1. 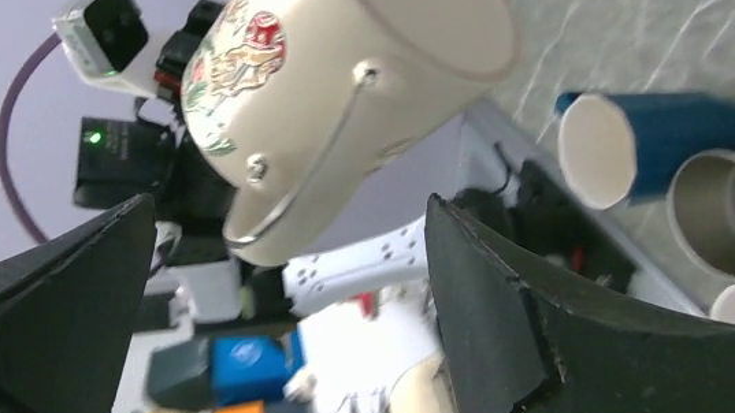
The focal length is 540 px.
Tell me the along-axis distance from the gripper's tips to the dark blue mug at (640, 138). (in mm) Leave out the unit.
142
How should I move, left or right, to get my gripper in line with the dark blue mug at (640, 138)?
right
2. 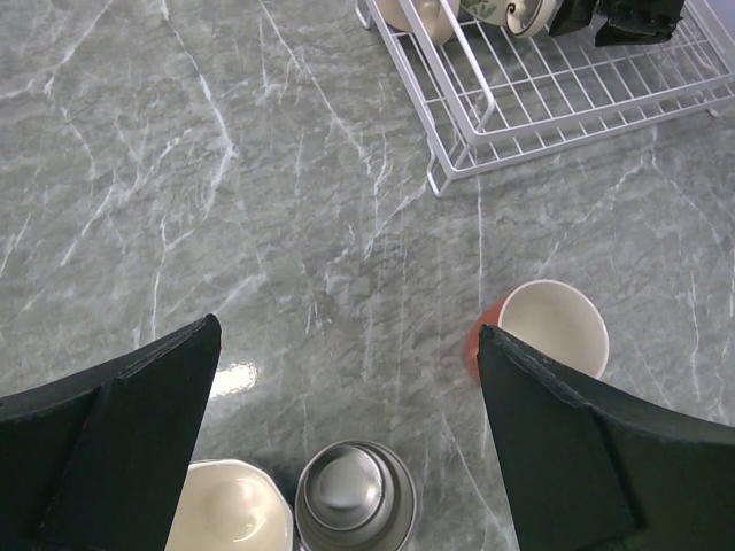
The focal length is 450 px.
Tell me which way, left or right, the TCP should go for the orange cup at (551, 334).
right
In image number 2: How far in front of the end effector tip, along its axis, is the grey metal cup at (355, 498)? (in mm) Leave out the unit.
8
